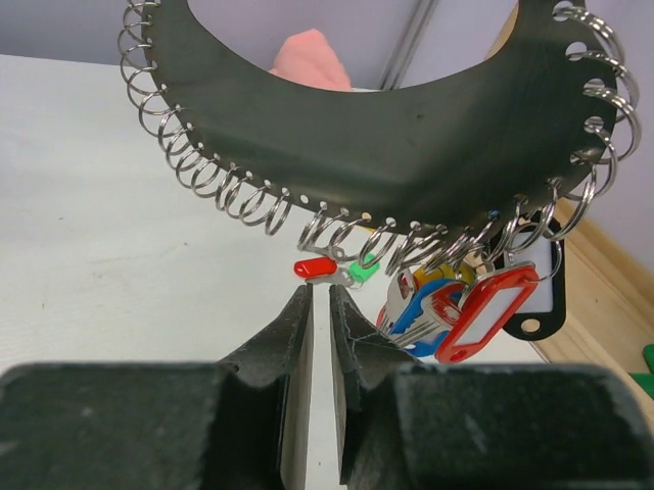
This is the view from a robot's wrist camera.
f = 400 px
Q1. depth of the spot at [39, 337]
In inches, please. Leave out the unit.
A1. 11.1

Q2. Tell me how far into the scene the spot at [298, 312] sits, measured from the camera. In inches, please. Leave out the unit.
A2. 4.4

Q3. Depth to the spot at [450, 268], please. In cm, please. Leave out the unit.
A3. 13.9

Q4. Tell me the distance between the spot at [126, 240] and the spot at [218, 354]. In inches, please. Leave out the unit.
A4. 5.6

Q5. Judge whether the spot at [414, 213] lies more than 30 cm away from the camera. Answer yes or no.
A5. No.

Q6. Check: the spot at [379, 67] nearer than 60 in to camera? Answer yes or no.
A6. Yes.

